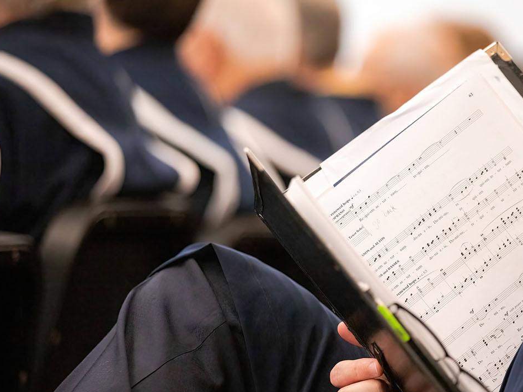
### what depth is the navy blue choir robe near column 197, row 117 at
around 216.6 centimeters

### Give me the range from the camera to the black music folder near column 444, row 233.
around 106.6 centimeters

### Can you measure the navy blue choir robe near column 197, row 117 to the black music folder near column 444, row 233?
around 119.3 centimeters

